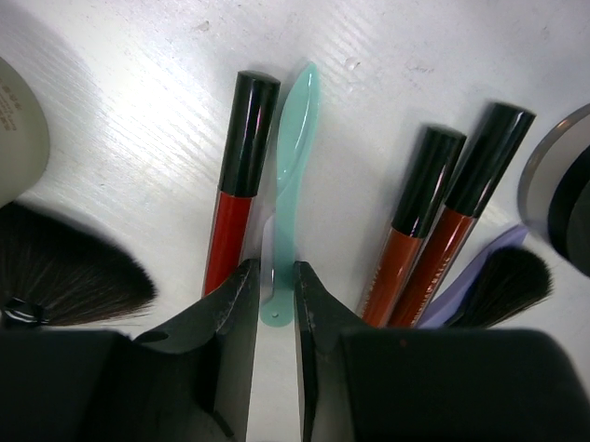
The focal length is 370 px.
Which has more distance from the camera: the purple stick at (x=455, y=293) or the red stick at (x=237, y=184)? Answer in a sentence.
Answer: Seen from the camera, of the red stick at (x=237, y=184) and the purple stick at (x=455, y=293) the further one is the purple stick.
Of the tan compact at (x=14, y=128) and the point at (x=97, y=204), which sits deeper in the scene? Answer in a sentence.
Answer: Ranking the tan compact at (x=14, y=128) and the point at (x=97, y=204) by depth, the farther comes out as the point at (x=97, y=204).
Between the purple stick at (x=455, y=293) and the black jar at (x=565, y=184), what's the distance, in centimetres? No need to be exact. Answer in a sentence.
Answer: In the real scene, the purple stick at (x=455, y=293) and the black jar at (x=565, y=184) are separated by 6 centimeters, point to point.
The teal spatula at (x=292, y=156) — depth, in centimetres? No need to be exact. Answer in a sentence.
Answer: The range from the camera to the teal spatula at (x=292, y=156) is 12 centimeters.
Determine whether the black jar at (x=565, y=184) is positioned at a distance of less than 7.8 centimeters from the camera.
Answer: No
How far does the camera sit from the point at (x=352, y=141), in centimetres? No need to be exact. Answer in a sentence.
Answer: The distance from the camera to the point at (x=352, y=141) is 13 centimeters.
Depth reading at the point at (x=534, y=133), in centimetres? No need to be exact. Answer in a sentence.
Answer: Measured from the camera, the point at (x=534, y=133) is 13 centimeters away.
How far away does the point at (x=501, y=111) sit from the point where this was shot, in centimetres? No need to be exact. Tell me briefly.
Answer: The point at (x=501, y=111) sits 12 centimeters from the camera.
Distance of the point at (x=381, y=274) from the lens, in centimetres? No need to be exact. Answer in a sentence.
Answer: Along the camera's viewing axis, the point at (x=381, y=274) is 14 centimeters out.
